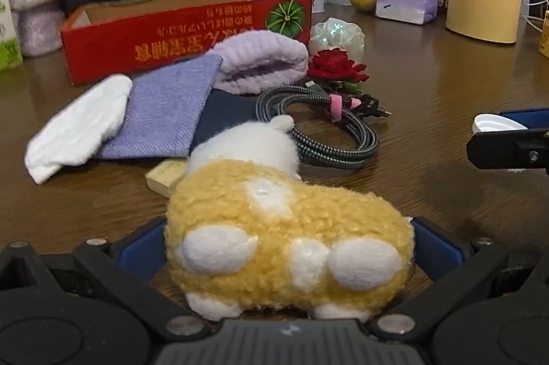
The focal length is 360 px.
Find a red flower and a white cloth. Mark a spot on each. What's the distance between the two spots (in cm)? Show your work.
Red flower: pixel (332, 65), depth ≈ 33.4 cm
White cloth: pixel (71, 137), depth ≈ 23.5 cm
Gap across the image ≈ 21.4 cm
Depth gap = 33.4 - 23.5 = 9.9 cm
Total distance = √(gap across the image² + depth gap²) = √(21.4² + 9.9²) = 23.6 cm
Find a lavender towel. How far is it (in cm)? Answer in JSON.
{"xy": [166, 103], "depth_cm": 25.3}
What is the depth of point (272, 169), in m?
0.136
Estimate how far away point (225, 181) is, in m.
0.122
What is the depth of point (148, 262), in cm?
10.9
